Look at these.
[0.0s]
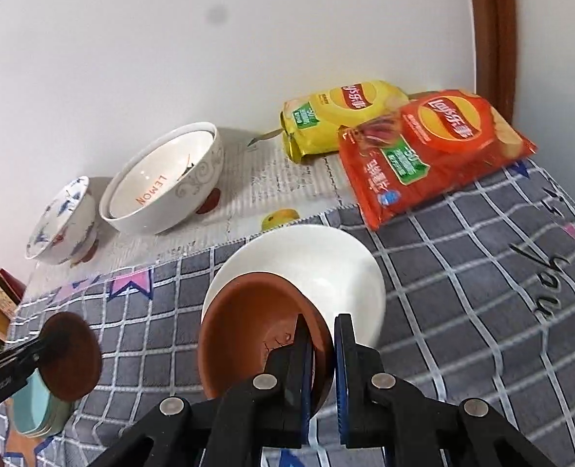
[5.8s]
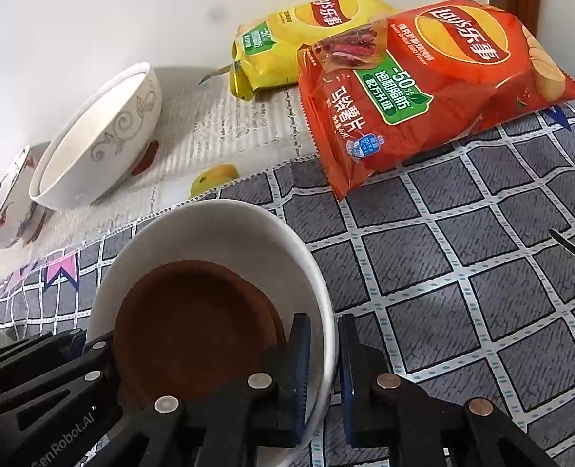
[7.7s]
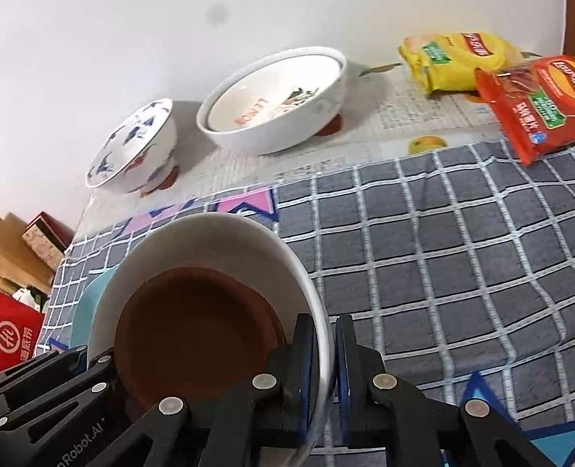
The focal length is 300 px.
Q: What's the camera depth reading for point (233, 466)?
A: 46 millimetres
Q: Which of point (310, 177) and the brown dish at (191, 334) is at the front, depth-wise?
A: the brown dish at (191, 334)
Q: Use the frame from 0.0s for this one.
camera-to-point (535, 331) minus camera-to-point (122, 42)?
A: -194 millimetres
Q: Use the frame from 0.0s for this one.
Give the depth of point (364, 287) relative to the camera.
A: 184 millimetres
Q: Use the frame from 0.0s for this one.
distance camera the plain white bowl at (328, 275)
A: 215 millimetres
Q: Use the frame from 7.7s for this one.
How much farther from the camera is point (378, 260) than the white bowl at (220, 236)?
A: 95 millimetres
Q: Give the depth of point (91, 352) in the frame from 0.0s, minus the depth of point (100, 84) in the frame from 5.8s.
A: -140 millimetres
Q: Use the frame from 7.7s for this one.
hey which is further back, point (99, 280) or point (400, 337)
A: point (99, 280)
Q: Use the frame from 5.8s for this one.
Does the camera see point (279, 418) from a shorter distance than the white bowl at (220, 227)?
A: yes
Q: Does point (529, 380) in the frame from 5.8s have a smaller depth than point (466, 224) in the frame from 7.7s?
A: yes
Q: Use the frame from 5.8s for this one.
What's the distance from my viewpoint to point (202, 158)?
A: 247 millimetres
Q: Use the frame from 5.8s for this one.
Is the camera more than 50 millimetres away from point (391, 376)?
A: yes
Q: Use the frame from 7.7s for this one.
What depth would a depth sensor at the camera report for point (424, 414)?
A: 58 millimetres
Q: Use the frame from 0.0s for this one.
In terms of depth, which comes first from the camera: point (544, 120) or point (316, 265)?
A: point (316, 265)
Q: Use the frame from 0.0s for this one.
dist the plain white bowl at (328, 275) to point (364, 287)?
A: 37 millimetres
